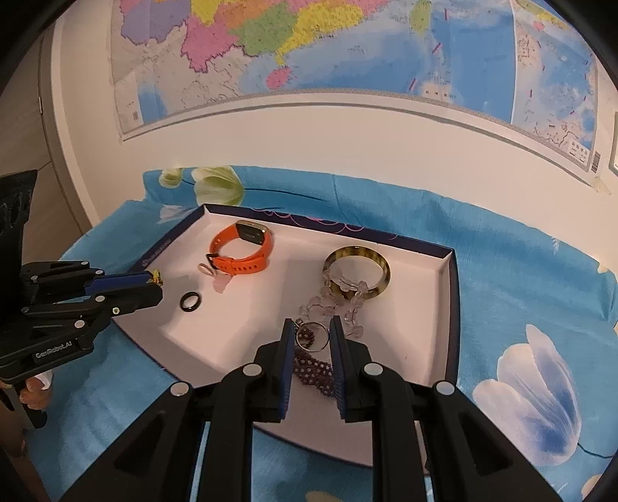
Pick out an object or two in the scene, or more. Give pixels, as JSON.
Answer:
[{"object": "small black ring", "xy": [191, 300]}, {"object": "thin silver ring", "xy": [312, 337]}]

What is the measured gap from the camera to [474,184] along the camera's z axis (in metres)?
0.215

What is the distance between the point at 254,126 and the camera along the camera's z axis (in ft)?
0.933

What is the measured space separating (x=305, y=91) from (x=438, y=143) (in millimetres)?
165

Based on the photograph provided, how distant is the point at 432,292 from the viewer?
194mm

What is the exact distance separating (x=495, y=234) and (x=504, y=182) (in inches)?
2.52

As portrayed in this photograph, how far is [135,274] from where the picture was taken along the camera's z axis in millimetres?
147

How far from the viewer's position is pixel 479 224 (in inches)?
8.75

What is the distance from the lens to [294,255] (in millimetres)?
237

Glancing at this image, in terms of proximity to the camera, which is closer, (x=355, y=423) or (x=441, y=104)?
(x=355, y=423)

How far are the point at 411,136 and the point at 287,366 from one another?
0.257 meters

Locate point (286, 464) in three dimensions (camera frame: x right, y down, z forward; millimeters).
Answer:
(-14, 121, 107)

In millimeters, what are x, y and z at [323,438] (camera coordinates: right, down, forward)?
(8, 106, 119)

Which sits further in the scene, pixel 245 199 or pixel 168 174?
pixel 168 174

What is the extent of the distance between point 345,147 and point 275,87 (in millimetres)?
121

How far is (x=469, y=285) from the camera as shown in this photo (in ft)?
0.646

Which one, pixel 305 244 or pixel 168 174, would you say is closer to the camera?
pixel 305 244

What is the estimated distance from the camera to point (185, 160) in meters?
0.374
